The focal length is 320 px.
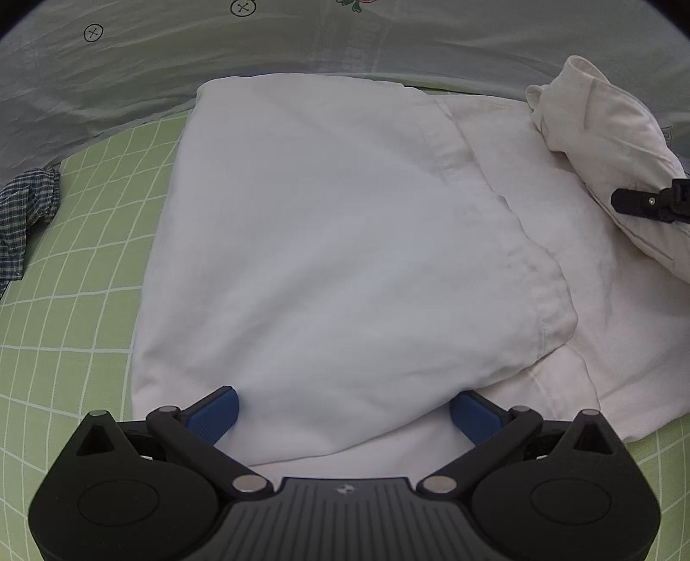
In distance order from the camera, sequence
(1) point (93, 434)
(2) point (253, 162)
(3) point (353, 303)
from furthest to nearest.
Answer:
(2) point (253, 162) > (3) point (353, 303) > (1) point (93, 434)

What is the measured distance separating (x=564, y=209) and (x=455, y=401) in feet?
0.595

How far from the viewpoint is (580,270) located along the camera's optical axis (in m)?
0.171

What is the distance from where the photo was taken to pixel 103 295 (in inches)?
7.40

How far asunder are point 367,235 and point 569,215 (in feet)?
0.537

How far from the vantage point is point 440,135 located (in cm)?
21.1

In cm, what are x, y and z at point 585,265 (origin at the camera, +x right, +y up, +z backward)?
(16.5, 3.3, -17.3)

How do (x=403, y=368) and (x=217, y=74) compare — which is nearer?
(x=403, y=368)

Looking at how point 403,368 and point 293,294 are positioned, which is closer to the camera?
point 403,368

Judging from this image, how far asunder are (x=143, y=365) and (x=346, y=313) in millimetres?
105

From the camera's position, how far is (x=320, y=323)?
147 millimetres

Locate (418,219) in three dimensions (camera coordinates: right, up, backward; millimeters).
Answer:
(42, 52, -172)

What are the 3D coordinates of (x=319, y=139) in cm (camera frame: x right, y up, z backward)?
(-1.7, 12.2, -20.3)

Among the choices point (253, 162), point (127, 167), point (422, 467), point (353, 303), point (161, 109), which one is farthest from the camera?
point (161, 109)

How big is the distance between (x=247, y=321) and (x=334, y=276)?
4.8 cm

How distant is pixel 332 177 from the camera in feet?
0.623

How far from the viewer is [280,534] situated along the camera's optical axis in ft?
0.152

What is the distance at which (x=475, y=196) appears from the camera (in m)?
0.188

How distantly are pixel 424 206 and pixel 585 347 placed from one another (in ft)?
0.428

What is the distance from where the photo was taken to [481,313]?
140 mm

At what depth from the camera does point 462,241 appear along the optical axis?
162 mm

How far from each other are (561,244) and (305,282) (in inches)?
6.76

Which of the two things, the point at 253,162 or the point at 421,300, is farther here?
the point at 253,162
